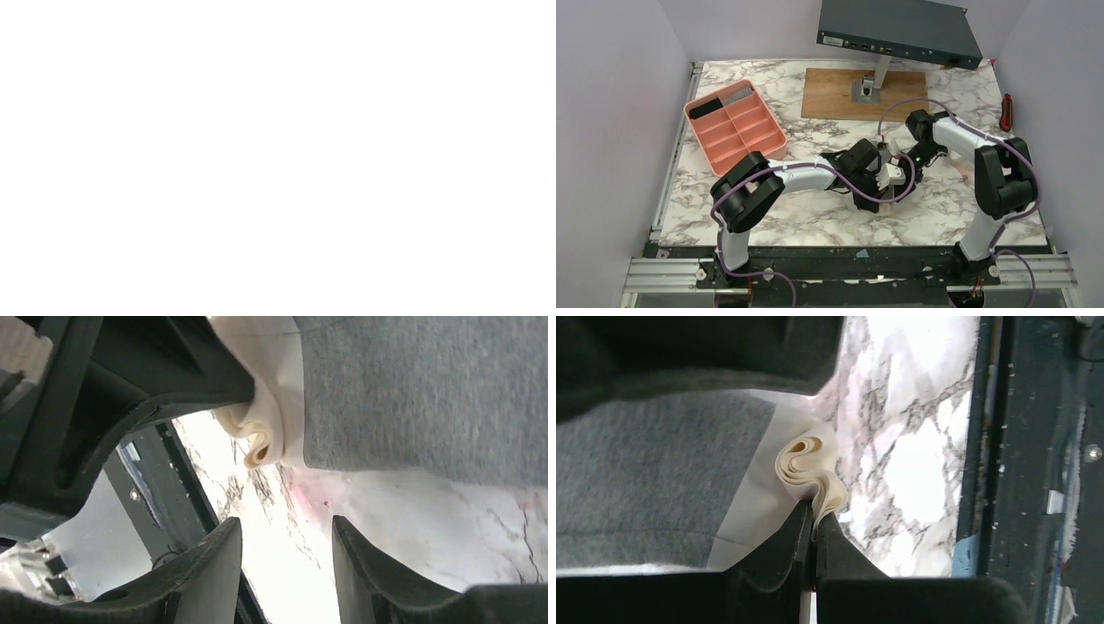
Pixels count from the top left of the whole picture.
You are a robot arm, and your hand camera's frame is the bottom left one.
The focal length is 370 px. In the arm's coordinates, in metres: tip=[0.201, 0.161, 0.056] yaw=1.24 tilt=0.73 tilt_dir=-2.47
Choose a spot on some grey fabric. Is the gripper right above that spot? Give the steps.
Grey fabric: at (447, 373)
Going straight down, the gripper lands at: (343, 480)
Gap right in the picture ~ 0.042 m
Gap up in the picture ~ 0.058 m
Picture right, in the arm's axes = (cos(yaw), sin(yaw)) = (cos(1.24), sin(1.24)) = (0.325, 0.946)
Picture up, in the arm's axes = (-sin(yaw), cos(yaw)) = (-0.946, 0.325)
Move = gap right * picture right + gap up * picture up = 0.042 * (0.325, 0.946) + 0.058 * (-0.946, 0.325) = (-0.041, 0.059) m
Goal = tip + move = (0.201, 0.161) + (-0.041, 0.059) = (0.160, 0.220) m
Distance to move = sqrt((-0.041)**2 + 0.059**2) = 0.072 m
Lined up (within 0.02 m)? 0.072 >= 0.02, so no
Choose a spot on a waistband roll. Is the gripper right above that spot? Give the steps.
Waistband roll: at (262, 414)
Going straight down, the gripper lands at: (343, 480)
Gap right in the picture ~ -0.034 m
Gap up in the picture ~ 0.032 m
Picture right, in the arm's axes = (cos(yaw), sin(yaw)) = (cos(1.24), sin(1.24)) = (0.325, 0.946)
Picture up, in the arm's axes = (-sin(yaw), cos(yaw)) = (-0.946, 0.325)
Move = gap right * picture right + gap up * picture up = -0.034 * (0.325, 0.946) + 0.032 * (-0.946, 0.325) = (-0.041, -0.022) m
Goal = tip + move = (0.201, 0.161) + (-0.041, -0.022) = (0.160, 0.139) m
Distance to move = sqrt((-0.041)**2 + (-0.022)**2) = 0.047 m
Lined up (within 0.02 m)? 0.047 >= 0.02, so no
